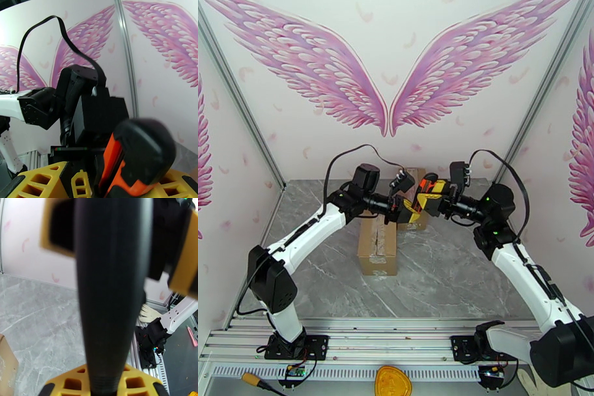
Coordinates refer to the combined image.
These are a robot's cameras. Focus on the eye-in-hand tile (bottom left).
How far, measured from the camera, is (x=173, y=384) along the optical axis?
15.56 inches

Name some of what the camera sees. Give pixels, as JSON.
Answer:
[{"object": "black handle", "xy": [111, 295]}]

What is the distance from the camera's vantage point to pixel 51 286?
60.6 cm

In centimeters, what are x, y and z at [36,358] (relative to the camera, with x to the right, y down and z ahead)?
(-19.3, 18.6, 35.1)

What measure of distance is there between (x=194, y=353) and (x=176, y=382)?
251 mm

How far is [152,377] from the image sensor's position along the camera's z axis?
62 millimetres

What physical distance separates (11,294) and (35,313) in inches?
6.07

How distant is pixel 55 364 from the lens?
1.183 feet

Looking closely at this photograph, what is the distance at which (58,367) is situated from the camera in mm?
358

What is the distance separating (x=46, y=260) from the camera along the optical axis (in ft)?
1.975

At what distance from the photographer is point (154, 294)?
29.33 inches

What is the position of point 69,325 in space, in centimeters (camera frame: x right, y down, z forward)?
(-10.8, 10.2, 48.5)

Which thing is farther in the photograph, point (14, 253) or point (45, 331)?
point (14, 253)

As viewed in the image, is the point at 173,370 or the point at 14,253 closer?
the point at 173,370

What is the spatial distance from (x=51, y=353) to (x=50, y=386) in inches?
14.74

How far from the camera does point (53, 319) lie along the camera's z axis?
1.579ft

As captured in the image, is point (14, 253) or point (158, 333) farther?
point (14, 253)

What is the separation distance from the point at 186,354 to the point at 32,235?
3.072 ft
